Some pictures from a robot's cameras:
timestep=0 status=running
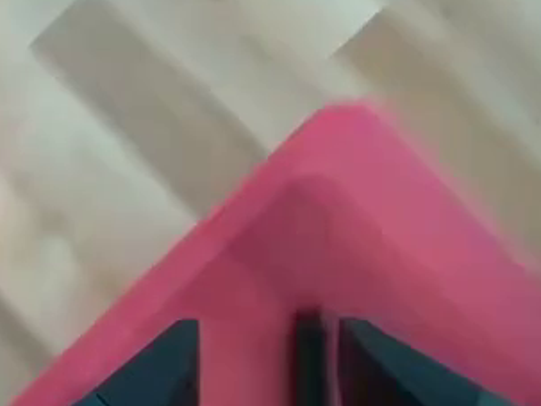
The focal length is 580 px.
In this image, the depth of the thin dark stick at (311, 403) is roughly 9.9 in.
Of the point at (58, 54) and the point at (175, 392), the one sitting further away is the point at (58, 54).
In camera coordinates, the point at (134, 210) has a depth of 10.2 in.
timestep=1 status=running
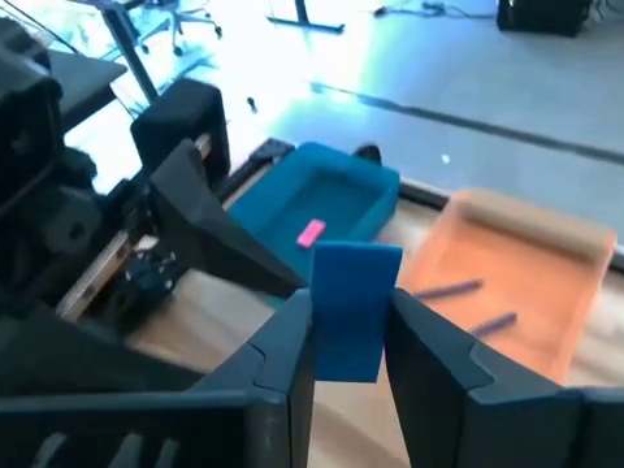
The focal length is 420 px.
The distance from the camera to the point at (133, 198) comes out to 6.9 in.
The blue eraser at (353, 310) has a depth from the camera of 3.9 in.
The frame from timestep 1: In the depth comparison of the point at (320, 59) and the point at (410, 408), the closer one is the point at (410, 408).
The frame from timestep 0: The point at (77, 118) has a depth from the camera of 10.4 in.
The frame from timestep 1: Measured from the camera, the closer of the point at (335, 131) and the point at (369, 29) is the point at (335, 131).
